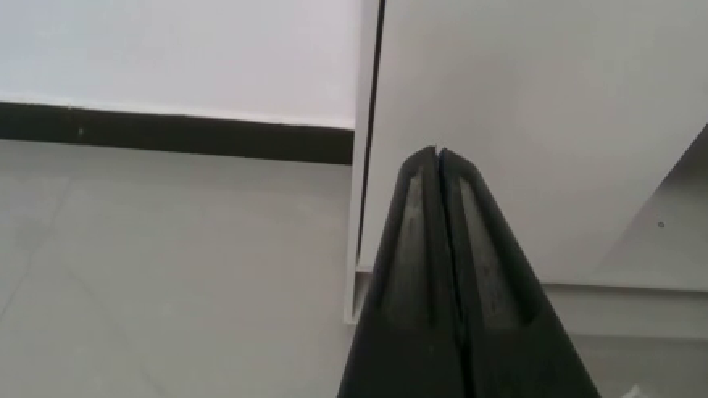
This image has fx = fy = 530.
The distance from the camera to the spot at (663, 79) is 348 millimeters.
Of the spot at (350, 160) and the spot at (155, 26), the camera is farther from the spot at (350, 160).
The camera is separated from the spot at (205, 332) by 662 millimeters.
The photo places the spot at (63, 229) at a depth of 734 millimeters.
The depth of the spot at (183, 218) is 752 millimeters.
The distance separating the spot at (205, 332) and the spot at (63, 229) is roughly 256 millimeters.
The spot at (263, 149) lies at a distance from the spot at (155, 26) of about 224 millimeters.
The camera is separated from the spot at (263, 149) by 798 millimeters.
